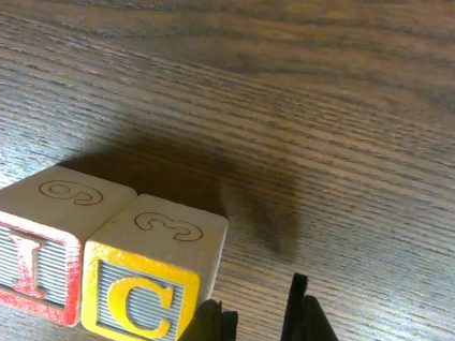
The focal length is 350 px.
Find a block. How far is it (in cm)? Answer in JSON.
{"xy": [37, 220], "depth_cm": 8.4}
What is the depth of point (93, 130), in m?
0.104
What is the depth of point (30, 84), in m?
0.102
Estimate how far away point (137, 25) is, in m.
0.090
